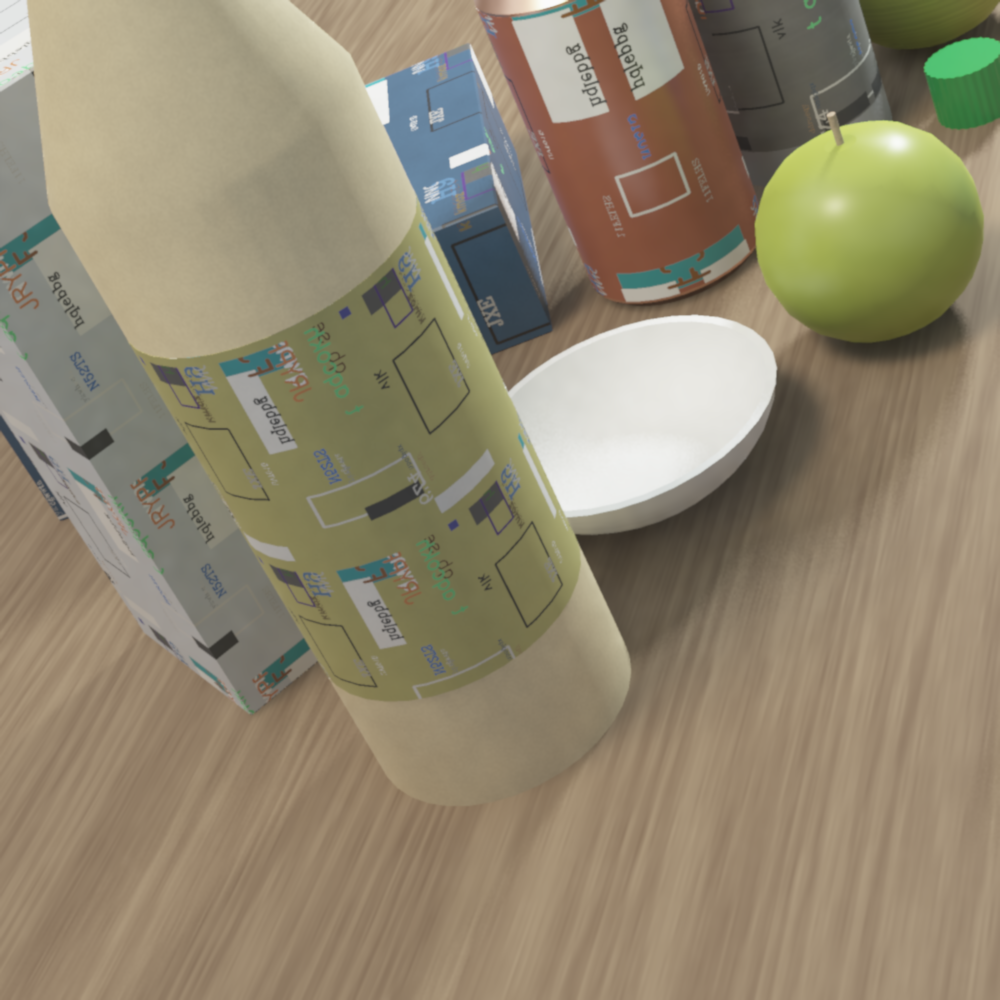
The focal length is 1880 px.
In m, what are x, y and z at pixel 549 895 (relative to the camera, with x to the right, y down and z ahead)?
(0.012, 0.097, 0.461)

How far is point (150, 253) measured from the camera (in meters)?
0.402

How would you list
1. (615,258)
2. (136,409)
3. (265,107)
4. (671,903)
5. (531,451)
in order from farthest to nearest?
(615,258)
(136,409)
(531,451)
(671,903)
(265,107)

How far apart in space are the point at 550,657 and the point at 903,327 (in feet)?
0.557

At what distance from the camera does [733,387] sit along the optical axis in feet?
1.917

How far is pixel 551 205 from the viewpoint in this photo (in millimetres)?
756

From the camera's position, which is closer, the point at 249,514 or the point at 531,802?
the point at 249,514

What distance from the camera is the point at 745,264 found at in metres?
0.661

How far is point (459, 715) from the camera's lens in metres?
0.477

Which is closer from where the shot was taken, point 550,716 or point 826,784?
point 826,784

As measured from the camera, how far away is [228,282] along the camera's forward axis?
40.4cm

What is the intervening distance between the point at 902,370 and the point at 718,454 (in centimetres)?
7.9

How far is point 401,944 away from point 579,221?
0.281 m

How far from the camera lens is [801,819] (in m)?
0.449

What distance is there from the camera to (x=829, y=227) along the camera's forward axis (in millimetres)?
553

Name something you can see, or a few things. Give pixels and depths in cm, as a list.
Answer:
- bowl [647, 417]: 60.2 cm

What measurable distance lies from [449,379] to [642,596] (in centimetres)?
12.5

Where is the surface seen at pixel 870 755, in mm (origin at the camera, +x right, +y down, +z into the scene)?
(90, 62, 456)
